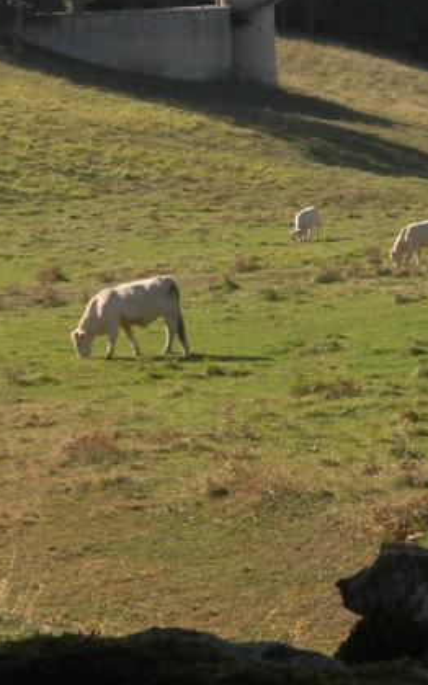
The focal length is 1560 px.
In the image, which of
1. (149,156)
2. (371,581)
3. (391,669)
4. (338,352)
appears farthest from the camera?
(149,156)

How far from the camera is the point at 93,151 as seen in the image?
61349mm

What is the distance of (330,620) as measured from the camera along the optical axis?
13.9 metres

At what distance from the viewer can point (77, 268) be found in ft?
133

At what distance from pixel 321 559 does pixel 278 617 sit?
176 cm

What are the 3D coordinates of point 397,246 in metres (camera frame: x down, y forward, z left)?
(-2.41, 39.00, -4.61)

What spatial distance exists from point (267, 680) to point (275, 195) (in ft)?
174

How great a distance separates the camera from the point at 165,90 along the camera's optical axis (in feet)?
255

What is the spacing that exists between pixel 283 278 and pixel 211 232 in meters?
11.4

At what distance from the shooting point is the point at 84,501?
18227 mm

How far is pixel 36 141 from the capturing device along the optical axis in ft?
202

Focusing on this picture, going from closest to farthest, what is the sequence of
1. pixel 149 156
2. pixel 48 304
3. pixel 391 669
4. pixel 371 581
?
1. pixel 391 669
2. pixel 371 581
3. pixel 48 304
4. pixel 149 156

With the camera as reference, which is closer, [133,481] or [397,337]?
[133,481]

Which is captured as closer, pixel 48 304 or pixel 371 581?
pixel 371 581

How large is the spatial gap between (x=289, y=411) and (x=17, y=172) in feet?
118

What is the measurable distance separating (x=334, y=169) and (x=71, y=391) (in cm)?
3927

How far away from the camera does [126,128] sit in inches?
2615

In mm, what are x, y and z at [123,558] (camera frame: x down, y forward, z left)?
(2158, 16097, 906)

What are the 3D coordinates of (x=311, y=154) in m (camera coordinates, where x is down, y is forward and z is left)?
(-8.01, 66.29, -4.15)

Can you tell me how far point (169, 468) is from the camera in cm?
1975

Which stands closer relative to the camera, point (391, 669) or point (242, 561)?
point (391, 669)

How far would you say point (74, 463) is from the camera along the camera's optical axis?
20002 millimetres

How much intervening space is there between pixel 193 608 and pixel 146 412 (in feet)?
31.7
